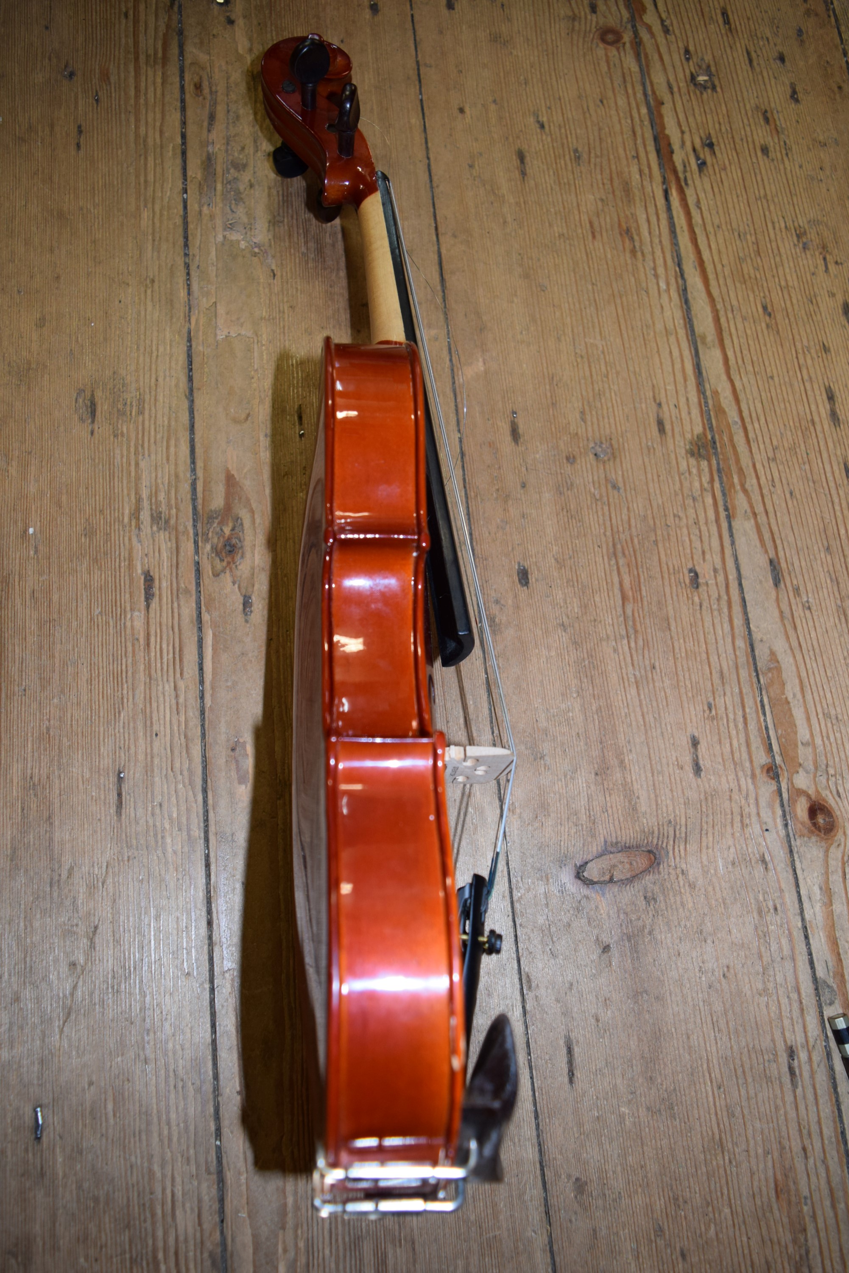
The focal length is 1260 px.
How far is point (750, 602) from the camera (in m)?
0.69
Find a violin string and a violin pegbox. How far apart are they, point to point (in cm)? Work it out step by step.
Violin string: pixel (469, 553), depth: about 66.9 cm
Violin pegbox: pixel (317, 119), depth: about 65.1 cm
Gap across the image: about 23.7 cm
Depth gap = 66.9 - 65.1 = 1.8 cm
Distance = sqrt(gap across the image^2 + depth gap^2) = sqrt(23.7^2 + 1.8^2) = 23.8 cm
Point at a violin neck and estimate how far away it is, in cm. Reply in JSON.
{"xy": [379, 273], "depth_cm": 63.8}
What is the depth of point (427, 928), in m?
0.46
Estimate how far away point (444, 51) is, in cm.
74.9
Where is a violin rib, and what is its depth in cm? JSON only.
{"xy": [375, 778], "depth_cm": 48.8}
